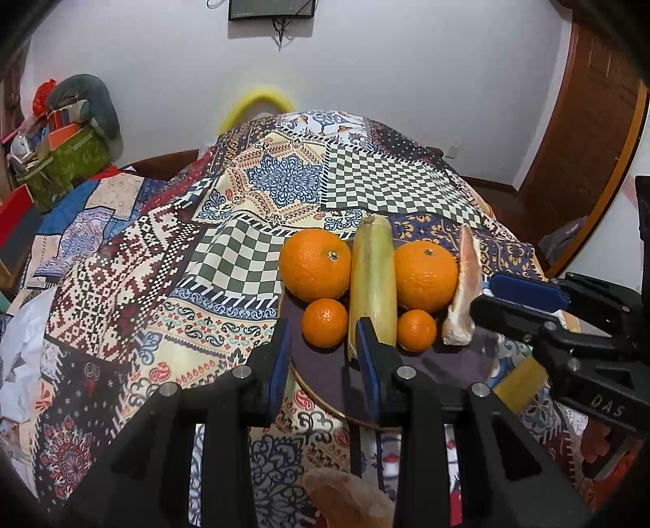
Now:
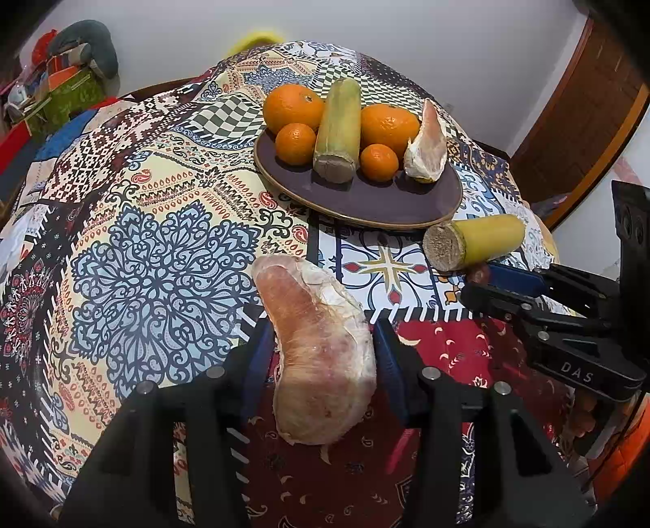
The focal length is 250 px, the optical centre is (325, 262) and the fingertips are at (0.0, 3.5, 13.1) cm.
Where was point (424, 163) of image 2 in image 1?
[463, 329]
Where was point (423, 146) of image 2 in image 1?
[463, 308]
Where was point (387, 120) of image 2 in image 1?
[424, 276]
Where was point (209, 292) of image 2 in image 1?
[267, 501]
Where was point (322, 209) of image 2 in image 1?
[363, 424]
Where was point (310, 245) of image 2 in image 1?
[352, 448]
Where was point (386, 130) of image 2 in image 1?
[424, 292]
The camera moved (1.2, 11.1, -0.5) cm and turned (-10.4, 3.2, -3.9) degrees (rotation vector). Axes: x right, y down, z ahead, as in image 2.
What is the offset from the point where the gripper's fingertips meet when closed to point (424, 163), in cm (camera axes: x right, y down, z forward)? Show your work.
Same point in image 1: (463, 329)
Lens distortion: too large to triangulate
Depth by eye ~ 19.1 cm
Right of the camera ~ 8.5 cm
Down from the camera ~ -8.4 cm
Offset = (right, down, depth) - fingertips = (8.5, -8.4, 19.1) - (0.0, 3.5, 13.1) = (8.5, -11.9, 6.0) cm
Between the fingers? no
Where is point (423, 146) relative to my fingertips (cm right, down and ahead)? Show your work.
Same point in image 1: (463, 308)
Lens distortion: too large to triangulate
Depth by eye ~ 18.8 cm
Right of the camera ~ 8.4 cm
Down from the camera ~ -10.0 cm
Offset = (right, down, depth) - fingertips = (8.4, -10.0, 18.8) - (0.0, 3.5, 13.1) = (8.4, -13.5, 5.7) cm
Between the fingers? no
